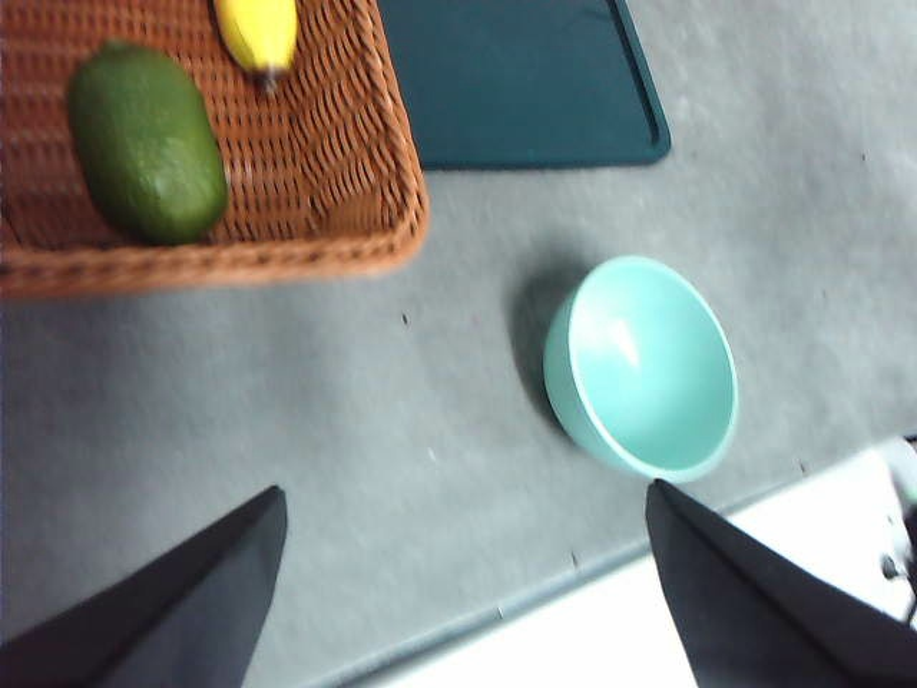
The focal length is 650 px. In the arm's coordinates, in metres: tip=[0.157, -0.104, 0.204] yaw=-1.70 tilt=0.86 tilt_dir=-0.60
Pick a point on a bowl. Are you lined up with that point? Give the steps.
Bowl: pixel (641, 386)
Going straight down, the gripper lands at: (268, 562)
Error right in the image ≈ 0.213 m
Error up in the image ≈ 0.108 m
Image right, in the arm's axes = (cos(yaw), sin(yaw)) = (cos(-1.70), sin(-1.70)) = (-0.129, -0.992)
Image up, in the arm's axes = (-sin(yaw), cos(yaw)) = (0.992, -0.129)
Move = error right · image right + error up · image up = 0.213 · (-0.129, -0.992) + 0.108 · (0.992, -0.129) = (0.080, -0.225) m
Target = tip + move = (0.157, -0.104) + (0.080, -0.225) = (0.237, -0.329) m
Distance to move = √(0.080² + (-0.225)²) = 0.239 m
Lined up (within 0.02 m)? 0.239 ≥ 0.02, so no
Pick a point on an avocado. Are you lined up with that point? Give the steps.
Avocado: pixel (148, 151)
Going straight down, the gripper lands at: (268, 562)
Error right in the image ≈ -0.072 m
Error up in the image ≈ 0.139 m
Image right, in the arm's axes = (cos(yaw), sin(yaw)) = (cos(-1.70), sin(-1.70)) = (-0.129, -0.992)
Image up, in the arm's axes = (-sin(yaw), cos(yaw)) = (0.992, -0.129)
Move = error right · image right + error up · image up = -0.072 · (-0.129, -0.992) + 0.139 · (0.992, -0.129) = (0.147, 0.053) m
Target = tip + move = (0.157, -0.104) + (0.147, 0.053) = (0.304, -0.051) m
Distance to move = √(0.147² + 0.053²) = 0.156 m
Lined up (within 0.02 m)? 0.156 ≥ 0.02, so no
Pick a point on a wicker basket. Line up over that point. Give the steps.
Wicker basket: pixel (320, 156)
Going straight down, the gripper lands at: (268, 562)
Error right in the image ≈ -0.001 m
Error up in the image ≈ 0.188 m
Image right, in the arm's axes = (cos(yaw), sin(yaw)) = (cos(-1.70), sin(-1.70)) = (-0.129, -0.992)
Image up, in the arm's axes = (-sin(yaw), cos(yaw)) = (0.992, -0.129)
Move = error right · image right + error up · image up = -0.001 · (-0.129, -0.992) + 0.188 · (0.992, -0.129) = (0.187, -0.023) m
Target = tip + move = (0.157, -0.104) + (0.187, -0.023) = (0.344, -0.127) m
Distance to move = √(0.187² + (-0.023)²) = 0.188 m
Already lined up (within 0.02 m)? 0.188 ≥ 0.02, so no
